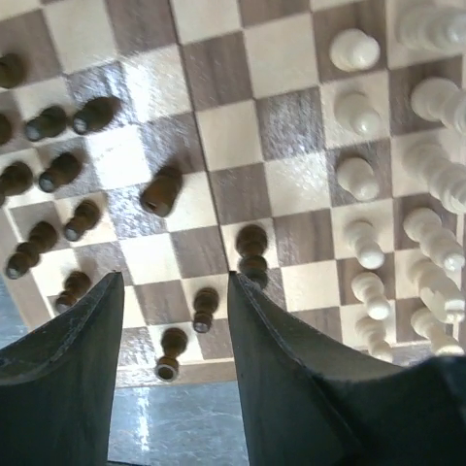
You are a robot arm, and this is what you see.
To move the dark pawn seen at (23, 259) closer to the middle of the picture, which way would it have to go, right or left? Answer in JSON. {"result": "right"}
If the image were rotated by two quarter turns, would the dark pawn sit on the left or right? Answer in JSON. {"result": "right"}
